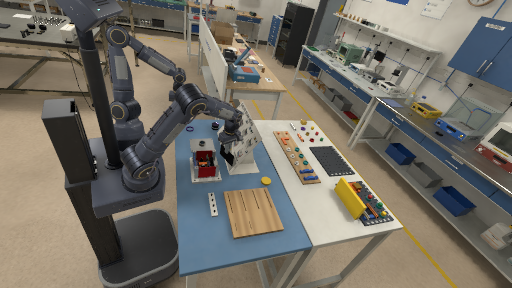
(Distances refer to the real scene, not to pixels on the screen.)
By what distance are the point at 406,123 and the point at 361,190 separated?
1.643 m

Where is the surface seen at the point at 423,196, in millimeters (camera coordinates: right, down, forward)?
(1938, 607, 2618)

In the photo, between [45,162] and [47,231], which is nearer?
[47,231]

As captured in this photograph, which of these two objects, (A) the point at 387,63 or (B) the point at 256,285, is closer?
(B) the point at 256,285

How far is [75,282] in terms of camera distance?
148.7 cm

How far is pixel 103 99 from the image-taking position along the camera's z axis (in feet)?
2.826

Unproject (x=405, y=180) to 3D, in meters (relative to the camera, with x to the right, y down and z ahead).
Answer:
(2.040, 0.498, 3.087)

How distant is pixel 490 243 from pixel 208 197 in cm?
281.4

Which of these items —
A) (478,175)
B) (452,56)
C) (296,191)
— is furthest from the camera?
(452,56)

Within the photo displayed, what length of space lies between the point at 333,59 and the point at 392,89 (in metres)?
1.363

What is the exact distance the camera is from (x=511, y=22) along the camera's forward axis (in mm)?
2045

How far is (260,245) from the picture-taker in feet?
3.365

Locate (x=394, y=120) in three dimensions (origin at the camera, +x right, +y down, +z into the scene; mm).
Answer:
(1667, -283, 2723)

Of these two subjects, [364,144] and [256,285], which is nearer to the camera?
[256,285]

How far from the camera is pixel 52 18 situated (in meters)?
3.034

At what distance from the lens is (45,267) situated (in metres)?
1.520

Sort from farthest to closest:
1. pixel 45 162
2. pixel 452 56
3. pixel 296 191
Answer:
pixel 452 56 → pixel 45 162 → pixel 296 191

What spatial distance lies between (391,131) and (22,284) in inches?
165.74

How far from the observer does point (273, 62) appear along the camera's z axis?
6.149 metres

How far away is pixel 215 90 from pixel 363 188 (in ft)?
9.440

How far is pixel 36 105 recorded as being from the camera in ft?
9.227

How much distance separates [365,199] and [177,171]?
1.129m

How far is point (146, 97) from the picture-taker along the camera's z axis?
346.4cm
